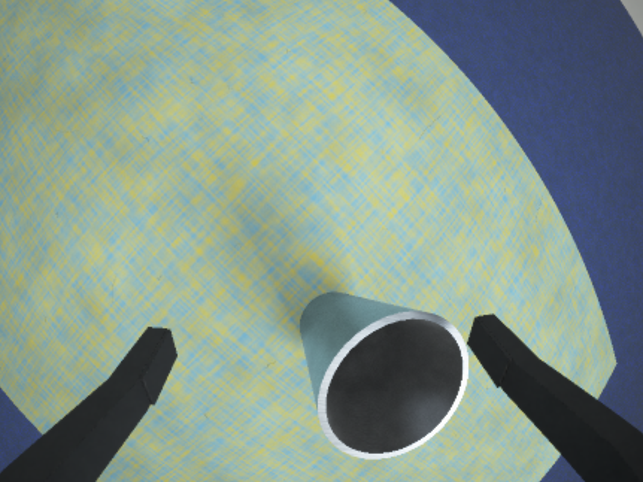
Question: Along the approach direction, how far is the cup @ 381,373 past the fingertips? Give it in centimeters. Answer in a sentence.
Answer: Along where the gripper points, the separation between its tips and the cup @ 381,373 is 5 centimeters.

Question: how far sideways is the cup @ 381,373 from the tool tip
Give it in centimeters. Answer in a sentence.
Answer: The lateral move that lines the hand up with the cup @ 381,373 is 4 centimeters right.

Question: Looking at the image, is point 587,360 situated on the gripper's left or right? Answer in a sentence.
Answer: Horizontally, point 587,360 is offset from the gripper to the right.

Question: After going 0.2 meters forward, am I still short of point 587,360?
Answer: no

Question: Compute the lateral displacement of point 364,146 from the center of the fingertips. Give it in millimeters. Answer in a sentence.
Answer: Relative to the jaws, the side-to-side position of point 364,146 is 39 millimeters right.

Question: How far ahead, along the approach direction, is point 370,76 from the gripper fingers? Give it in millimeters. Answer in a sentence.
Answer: The forward offset of point 370,76 from the gripper's fingertips along the approach axis is 165 millimeters.

